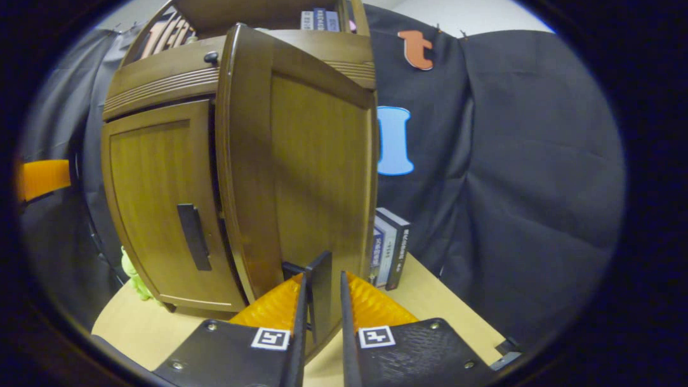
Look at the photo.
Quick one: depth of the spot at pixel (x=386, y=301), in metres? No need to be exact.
Roughly 0.10 metres
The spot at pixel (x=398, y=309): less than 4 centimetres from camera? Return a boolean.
False
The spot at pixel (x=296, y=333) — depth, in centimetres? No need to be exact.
Roughly 7 centimetres
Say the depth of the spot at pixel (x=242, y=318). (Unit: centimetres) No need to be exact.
Roughly 7 centimetres
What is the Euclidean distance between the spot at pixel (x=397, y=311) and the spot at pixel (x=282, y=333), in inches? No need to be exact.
Roughly 2 inches
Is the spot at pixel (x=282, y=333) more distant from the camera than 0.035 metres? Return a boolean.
True
